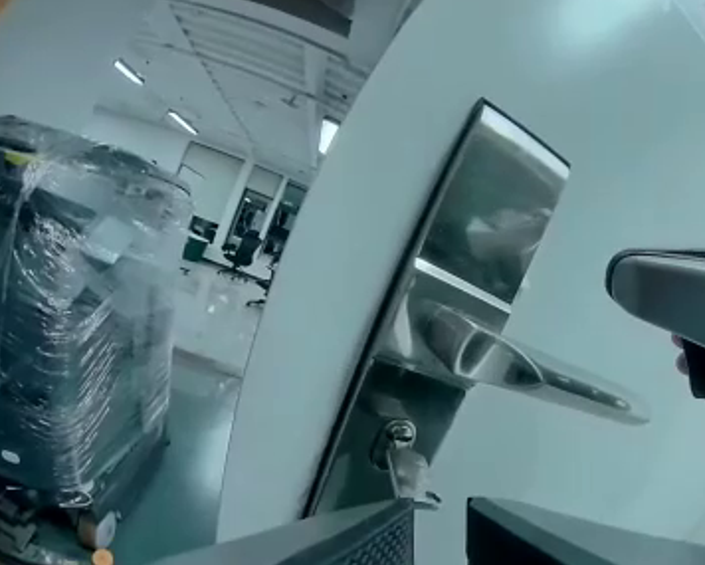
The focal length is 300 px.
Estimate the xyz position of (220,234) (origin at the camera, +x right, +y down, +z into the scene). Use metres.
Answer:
(-2.063, -0.782, 4.860)

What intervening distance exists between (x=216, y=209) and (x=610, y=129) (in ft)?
17.544

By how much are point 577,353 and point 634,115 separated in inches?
7.37

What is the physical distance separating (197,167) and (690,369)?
576.5 centimetres

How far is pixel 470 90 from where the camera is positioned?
0.499 feet

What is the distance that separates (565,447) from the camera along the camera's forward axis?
170 millimetres

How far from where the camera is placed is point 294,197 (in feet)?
15.701

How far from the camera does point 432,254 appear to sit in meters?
0.149

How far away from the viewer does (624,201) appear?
15.8cm

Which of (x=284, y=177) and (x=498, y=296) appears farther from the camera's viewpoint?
(x=284, y=177)

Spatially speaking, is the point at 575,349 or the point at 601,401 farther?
the point at 575,349

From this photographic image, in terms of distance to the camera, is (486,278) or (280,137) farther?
(280,137)

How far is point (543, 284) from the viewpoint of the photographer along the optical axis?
161 mm

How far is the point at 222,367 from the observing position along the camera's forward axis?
2029mm

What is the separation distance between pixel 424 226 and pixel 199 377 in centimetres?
194.8

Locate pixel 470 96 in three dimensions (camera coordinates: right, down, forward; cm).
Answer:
(5.8, -10.7, 15.2)

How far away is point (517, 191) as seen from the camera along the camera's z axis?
150 millimetres

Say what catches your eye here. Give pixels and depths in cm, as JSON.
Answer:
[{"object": "lever handle", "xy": [519, 371], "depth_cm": 10.9}, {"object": "small silver key", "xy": [397, 460], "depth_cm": 14.0}, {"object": "steel lock plate", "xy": [470, 264], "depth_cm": 15.0}]
